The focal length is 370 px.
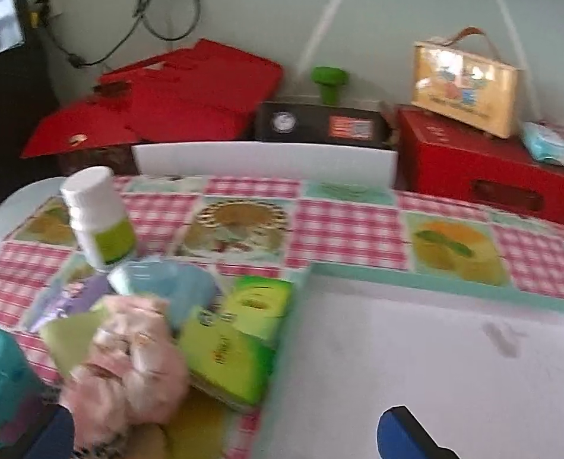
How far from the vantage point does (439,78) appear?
592 millimetres

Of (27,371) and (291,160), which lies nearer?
(27,371)

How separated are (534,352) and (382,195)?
0.262 metres

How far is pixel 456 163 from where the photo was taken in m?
0.516

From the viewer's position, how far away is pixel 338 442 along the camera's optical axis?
197 mm

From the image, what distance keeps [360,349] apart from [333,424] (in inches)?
2.58

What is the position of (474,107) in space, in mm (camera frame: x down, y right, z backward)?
(-230, 347, -565)

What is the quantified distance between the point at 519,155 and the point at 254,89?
46.3 cm

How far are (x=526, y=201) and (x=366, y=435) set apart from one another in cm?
50.1

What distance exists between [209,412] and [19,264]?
1.027ft

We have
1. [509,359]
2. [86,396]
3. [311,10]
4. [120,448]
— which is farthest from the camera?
[311,10]

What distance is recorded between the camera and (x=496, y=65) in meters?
0.498

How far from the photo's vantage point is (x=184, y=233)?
0.393 m

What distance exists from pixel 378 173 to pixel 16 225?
52.5cm

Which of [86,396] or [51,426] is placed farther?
[86,396]

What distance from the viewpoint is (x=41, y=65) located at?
26.48 inches

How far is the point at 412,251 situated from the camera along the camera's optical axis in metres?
0.362

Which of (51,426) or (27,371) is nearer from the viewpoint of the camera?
(51,426)

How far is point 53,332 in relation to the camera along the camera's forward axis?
198 mm

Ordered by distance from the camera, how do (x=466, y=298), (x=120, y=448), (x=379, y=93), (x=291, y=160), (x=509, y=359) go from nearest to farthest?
(x=120, y=448) < (x=509, y=359) < (x=466, y=298) < (x=291, y=160) < (x=379, y=93)

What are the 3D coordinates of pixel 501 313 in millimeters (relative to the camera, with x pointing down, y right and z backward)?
(63, 202, -283)

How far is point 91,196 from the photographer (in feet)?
0.966

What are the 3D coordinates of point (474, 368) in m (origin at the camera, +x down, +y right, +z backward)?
(0.097, 0.154, -0.241)
